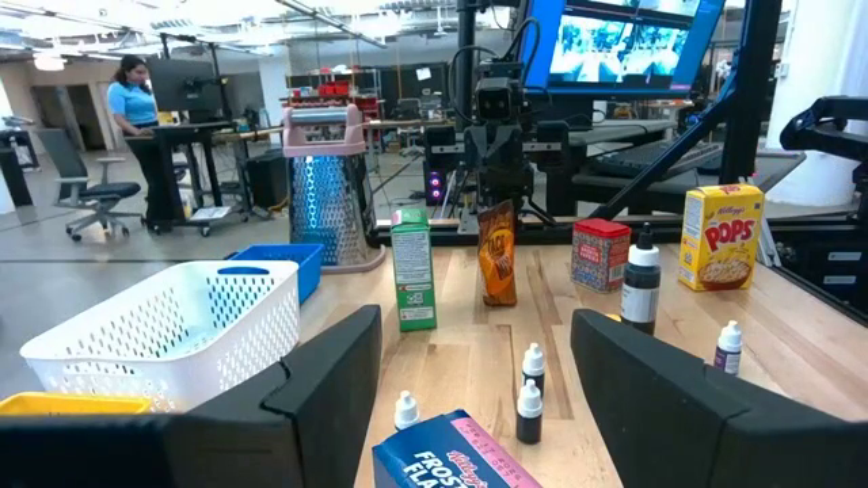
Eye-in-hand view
Operator: For the fingertips, which is closer: the yellow bin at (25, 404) or the blue carton at (441, 453)?
Robot: The blue carton is the nearer one.
